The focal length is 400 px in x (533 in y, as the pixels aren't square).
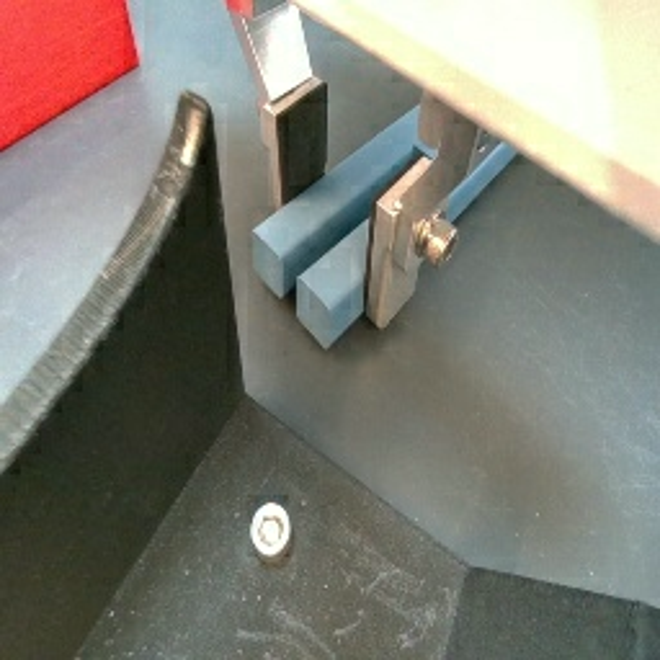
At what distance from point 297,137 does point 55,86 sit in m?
0.134

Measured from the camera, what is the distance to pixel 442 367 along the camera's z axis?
139 mm

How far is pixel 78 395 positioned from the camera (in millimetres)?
64

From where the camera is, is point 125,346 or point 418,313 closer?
point 125,346

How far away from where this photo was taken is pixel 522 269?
164mm

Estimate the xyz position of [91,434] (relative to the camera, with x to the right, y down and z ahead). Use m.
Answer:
(-0.040, 0.014, 0.069)

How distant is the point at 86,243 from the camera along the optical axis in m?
0.155

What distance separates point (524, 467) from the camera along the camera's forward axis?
12.3cm

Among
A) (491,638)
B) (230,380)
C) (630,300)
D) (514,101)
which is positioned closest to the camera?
(514,101)

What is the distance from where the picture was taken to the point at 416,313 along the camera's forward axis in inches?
5.88

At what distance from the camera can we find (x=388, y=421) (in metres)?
0.128

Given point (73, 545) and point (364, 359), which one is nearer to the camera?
point (73, 545)

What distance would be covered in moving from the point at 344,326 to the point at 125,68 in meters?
0.174

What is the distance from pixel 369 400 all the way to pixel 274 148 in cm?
6.9

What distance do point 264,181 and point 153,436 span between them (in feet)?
0.380

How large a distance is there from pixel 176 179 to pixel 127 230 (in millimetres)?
11

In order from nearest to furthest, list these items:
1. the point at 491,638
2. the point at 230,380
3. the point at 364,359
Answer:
1. the point at 491,638
2. the point at 230,380
3. the point at 364,359

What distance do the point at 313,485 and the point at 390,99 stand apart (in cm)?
17.4

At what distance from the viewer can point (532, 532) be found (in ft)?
0.373

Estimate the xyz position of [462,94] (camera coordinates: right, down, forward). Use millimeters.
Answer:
(23, -29, 66)

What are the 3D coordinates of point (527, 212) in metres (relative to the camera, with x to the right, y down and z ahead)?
(0.093, -0.040, 0.182)

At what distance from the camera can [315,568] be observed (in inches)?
3.88

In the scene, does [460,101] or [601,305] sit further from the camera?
[601,305]
